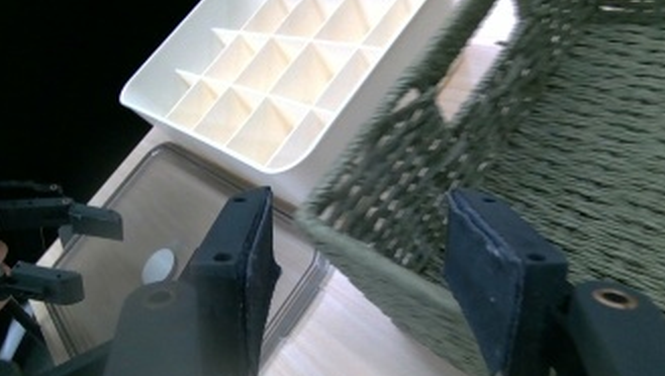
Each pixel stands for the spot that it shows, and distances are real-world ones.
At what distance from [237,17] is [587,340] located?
0.501 meters

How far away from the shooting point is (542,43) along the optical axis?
0.265 meters

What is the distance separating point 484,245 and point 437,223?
0.567ft

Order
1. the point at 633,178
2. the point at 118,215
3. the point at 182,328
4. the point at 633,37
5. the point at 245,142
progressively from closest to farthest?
the point at 182,328
the point at 633,178
the point at 633,37
the point at 118,215
the point at 245,142

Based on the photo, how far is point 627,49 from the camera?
27.7 cm

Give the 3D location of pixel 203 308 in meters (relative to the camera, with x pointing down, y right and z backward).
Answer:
(0.019, -0.021, -0.070)

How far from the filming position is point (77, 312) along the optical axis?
15.85 inches

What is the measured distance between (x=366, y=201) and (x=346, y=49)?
196 mm

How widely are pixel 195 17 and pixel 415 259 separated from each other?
1.231 feet

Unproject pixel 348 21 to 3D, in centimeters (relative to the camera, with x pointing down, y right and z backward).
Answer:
(-15.0, 1.5, -39.7)

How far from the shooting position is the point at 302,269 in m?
0.307

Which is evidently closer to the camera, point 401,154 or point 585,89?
point 401,154

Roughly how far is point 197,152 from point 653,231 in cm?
37.0

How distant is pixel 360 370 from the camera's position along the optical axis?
250mm

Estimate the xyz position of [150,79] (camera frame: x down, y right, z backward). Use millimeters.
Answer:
(-112, -189, -451)

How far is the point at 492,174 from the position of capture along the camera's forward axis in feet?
0.890

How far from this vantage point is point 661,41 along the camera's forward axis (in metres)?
0.271

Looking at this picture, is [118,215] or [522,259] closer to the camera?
[522,259]

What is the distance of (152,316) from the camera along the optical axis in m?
0.063

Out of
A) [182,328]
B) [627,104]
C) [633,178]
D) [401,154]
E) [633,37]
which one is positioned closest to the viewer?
[182,328]

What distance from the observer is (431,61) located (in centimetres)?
19.5

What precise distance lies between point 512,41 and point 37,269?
30.9 centimetres

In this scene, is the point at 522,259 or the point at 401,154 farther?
the point at 401,154
